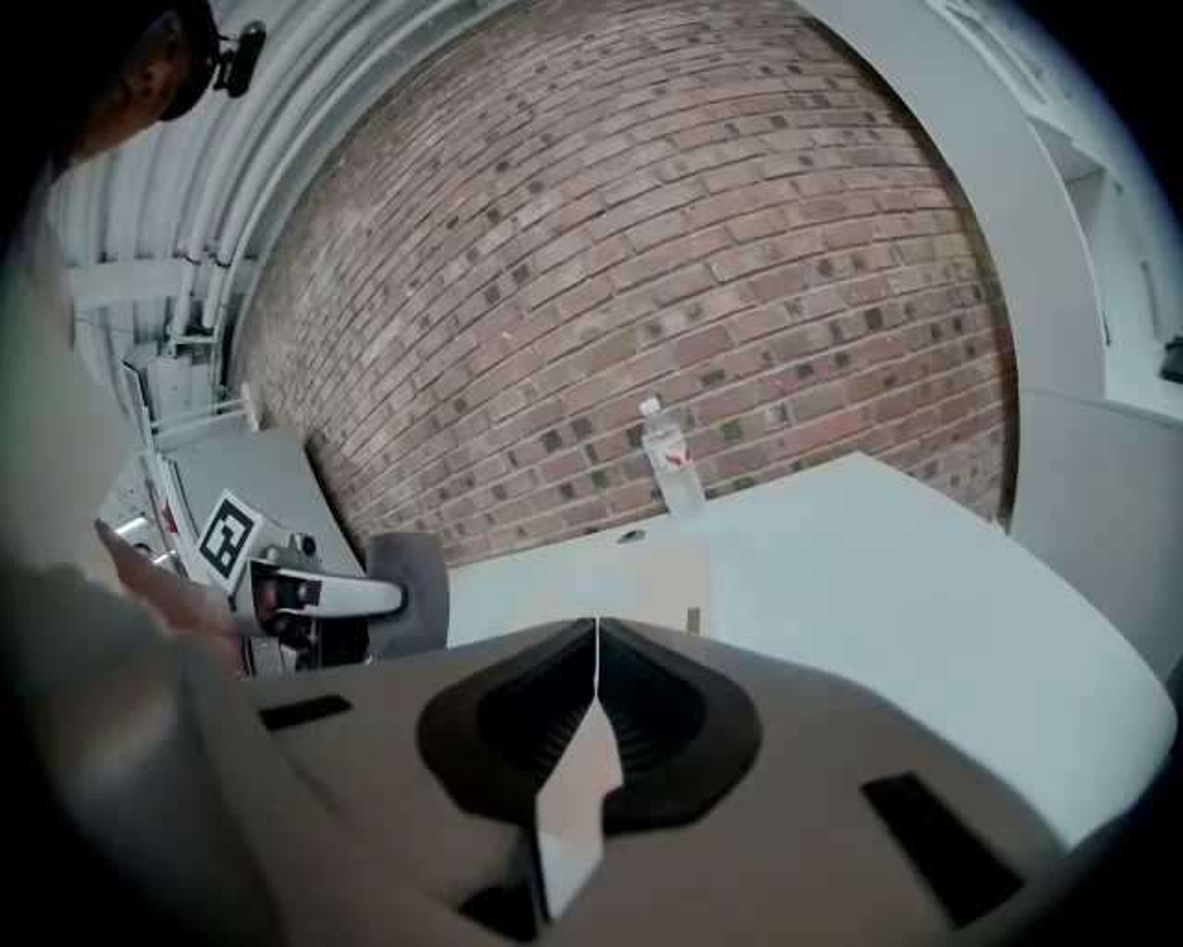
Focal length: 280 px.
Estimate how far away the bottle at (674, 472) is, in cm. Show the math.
True size ≈ 22.4 cm
Endpoints: (647, 400), (692, 517)
Size in pixels = sqrt((692 - 647)^2 + (517 - 400)^2) = 125 px
Depth = focal length * true size / size in pixels = 280 * 22.4 / 125 = 50.2 cm
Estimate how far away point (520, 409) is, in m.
0.604
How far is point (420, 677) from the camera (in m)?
0.049
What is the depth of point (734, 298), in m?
0.432
